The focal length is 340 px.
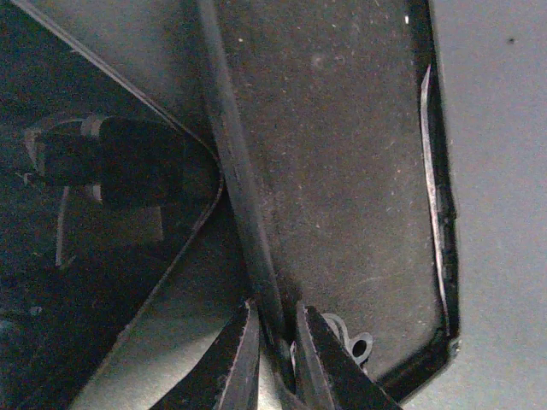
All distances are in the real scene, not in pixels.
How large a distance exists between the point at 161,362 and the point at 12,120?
7.1 centimetres

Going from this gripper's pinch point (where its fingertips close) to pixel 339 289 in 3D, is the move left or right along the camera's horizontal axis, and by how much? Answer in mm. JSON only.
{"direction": "right", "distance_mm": 20}

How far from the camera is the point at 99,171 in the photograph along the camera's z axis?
0.081 metres

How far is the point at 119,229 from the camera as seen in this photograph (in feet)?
0.277

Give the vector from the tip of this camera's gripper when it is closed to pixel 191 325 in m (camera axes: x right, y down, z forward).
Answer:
(-0.024, 0.000, 0.000)

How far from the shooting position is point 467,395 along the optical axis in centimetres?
14.9

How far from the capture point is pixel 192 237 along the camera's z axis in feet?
0.304

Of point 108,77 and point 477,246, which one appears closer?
point 108,77

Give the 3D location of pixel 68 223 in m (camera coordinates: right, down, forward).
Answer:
(-0.049, 0.004, 0.080)

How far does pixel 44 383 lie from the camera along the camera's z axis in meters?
0.081

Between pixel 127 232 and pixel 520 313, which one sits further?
pixel 520 313

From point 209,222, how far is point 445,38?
105 mm

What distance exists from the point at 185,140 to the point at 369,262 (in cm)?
7.0

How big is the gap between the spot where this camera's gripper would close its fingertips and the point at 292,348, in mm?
10

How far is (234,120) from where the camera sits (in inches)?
3.39

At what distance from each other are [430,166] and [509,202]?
0.053 metres

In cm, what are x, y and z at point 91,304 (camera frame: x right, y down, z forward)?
(-4.6, 2.4, 8.4)

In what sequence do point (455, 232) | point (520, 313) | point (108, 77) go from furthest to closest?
point (520, 313) > point (455, 232) > point (108, 77)

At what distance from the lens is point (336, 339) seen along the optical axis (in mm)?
71

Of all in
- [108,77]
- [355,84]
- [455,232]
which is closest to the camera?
[108,77]

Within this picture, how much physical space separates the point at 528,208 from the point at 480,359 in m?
0.071

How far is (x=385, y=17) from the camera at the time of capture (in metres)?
0.104

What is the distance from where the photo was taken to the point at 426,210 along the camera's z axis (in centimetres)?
12.1

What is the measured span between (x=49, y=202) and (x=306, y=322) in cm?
6.6

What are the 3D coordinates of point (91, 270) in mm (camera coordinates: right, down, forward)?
(-45, 16, 83)

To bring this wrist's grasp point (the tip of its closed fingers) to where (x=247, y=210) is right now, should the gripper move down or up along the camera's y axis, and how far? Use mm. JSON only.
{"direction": "up", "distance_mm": 32}

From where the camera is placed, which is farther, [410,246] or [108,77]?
[410,246]
